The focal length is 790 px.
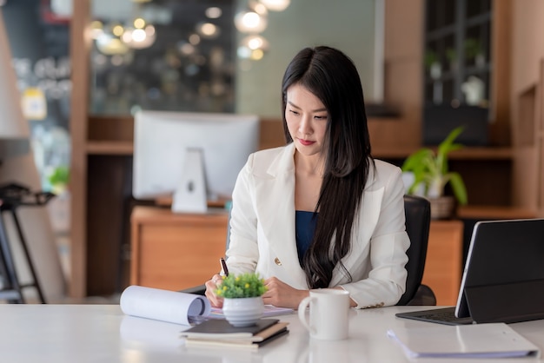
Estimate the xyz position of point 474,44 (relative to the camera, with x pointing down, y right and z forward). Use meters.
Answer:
(-1.25, 1.85, 7.25)

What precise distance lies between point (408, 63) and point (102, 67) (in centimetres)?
303

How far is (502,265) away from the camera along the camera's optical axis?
1.80m

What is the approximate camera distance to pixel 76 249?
6012 mm

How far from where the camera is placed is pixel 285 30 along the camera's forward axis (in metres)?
7.56

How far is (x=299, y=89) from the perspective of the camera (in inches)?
86.3

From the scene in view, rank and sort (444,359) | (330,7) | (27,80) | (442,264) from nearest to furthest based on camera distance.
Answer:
(444,359), (442,264), (330,7), (27,80)

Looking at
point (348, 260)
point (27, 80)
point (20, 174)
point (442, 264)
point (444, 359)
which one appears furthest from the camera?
point (27, 80)

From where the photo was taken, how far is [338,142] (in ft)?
7.36

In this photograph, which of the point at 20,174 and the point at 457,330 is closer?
the point at 457,330

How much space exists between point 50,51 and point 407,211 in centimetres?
912

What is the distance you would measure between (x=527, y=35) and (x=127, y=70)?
3966 mm

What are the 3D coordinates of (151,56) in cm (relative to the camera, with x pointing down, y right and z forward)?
(-125, -120, 788)

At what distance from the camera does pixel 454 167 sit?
6.42m

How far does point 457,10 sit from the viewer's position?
7.68 meters

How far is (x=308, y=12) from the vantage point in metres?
7.70

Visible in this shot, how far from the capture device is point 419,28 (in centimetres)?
661

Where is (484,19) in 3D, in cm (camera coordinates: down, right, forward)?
(-143, 188, 702)

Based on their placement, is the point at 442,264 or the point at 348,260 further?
the point at 442,264

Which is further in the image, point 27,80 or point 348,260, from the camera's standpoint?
point 27,80

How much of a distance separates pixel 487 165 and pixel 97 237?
10.5 ft

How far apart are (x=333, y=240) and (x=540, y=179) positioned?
339cm

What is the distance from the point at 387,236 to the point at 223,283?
69 centimetres
